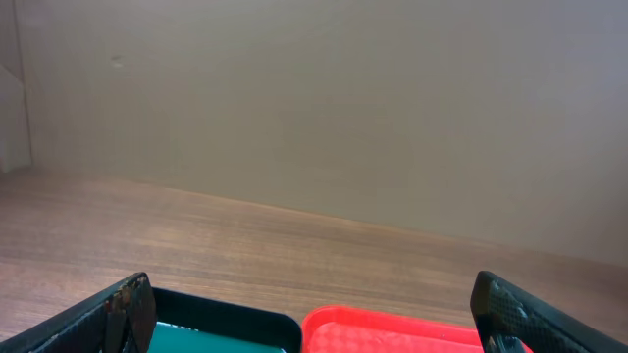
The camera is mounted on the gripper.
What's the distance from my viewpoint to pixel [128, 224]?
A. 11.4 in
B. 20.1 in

B

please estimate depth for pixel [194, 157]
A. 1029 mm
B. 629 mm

B

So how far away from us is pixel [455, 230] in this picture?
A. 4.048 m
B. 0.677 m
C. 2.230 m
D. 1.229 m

B

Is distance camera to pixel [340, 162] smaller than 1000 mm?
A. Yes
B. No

A

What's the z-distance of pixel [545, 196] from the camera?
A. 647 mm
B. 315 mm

A

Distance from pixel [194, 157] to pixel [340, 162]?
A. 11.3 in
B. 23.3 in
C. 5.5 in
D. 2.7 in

A

